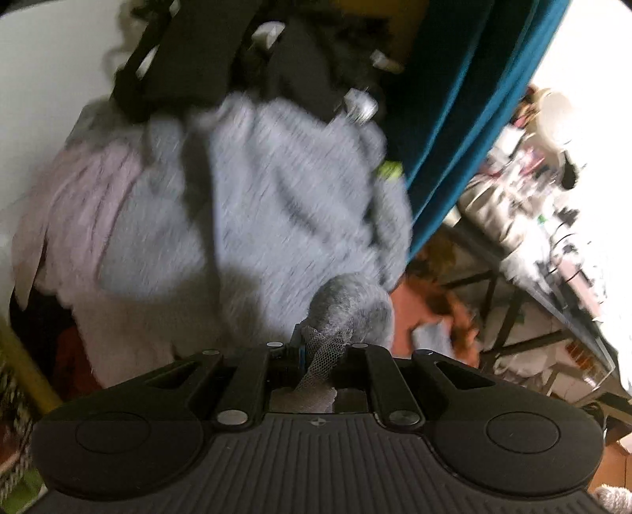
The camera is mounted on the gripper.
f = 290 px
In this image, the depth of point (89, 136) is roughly 25.8 cm.
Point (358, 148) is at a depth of 31.6 cm.
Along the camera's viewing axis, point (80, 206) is 23.5 cm out.
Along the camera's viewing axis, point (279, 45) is 22.4 cm out.
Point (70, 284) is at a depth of 24.1 cm.
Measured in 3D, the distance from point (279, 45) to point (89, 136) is 25.3 cm.
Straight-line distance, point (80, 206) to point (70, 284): 8.6 cm.
